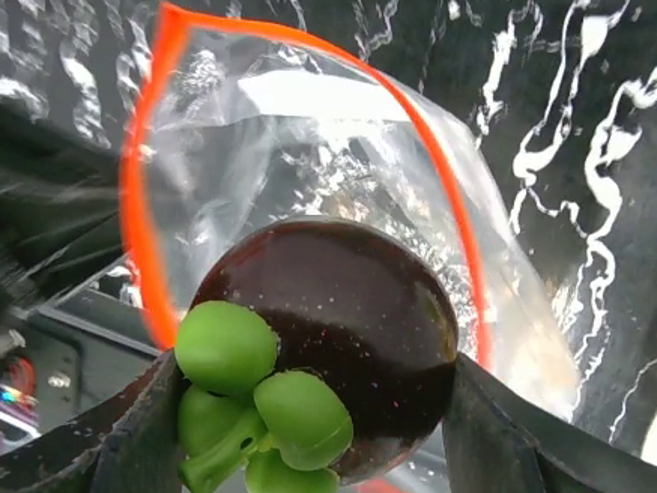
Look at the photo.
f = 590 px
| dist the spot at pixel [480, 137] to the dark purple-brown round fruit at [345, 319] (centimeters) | 26.9 |
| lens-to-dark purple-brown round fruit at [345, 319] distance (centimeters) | 12.4 |
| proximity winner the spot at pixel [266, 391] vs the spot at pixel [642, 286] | spot at pixel [266, 391] |
